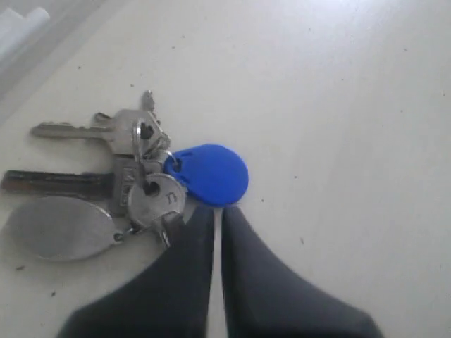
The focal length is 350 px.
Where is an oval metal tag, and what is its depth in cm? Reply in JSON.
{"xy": [60, 227], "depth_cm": 13.6}
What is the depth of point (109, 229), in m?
0.139
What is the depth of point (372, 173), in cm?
18.1
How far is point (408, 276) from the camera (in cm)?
16.2
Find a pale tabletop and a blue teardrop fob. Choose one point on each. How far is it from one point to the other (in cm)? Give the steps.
Pale tabletop: at (338, 105), depth: about 19.4 cm
Blue teardrop fob: at (210, 175), depth: about 15.6 cm
Difference in the image plane: about 7.9 cm
Depth difference = 19.4 - 15.6 = 3.8 cm
Total distance = sqrt(difference in the image plane^2 + depth difference^2) = sqrt(7.9^2 + 3.8^2) = 8.8 cm
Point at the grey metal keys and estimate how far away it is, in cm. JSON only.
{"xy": [140, 188], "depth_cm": 14.3}
